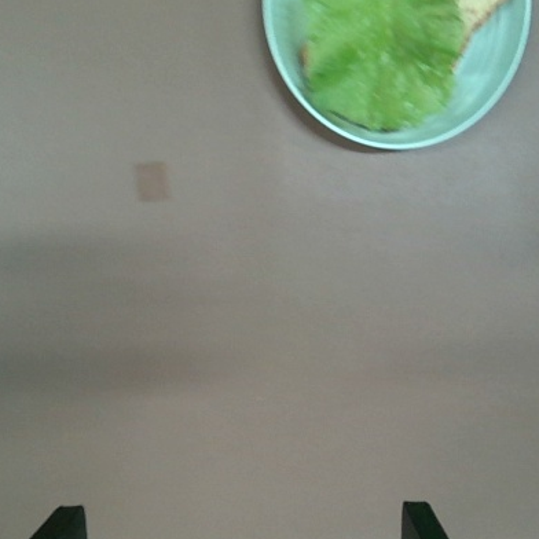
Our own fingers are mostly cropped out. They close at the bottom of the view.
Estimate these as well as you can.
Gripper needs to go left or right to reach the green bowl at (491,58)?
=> right
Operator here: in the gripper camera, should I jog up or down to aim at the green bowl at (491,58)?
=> up
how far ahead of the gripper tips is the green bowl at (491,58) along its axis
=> about 26.2 cm
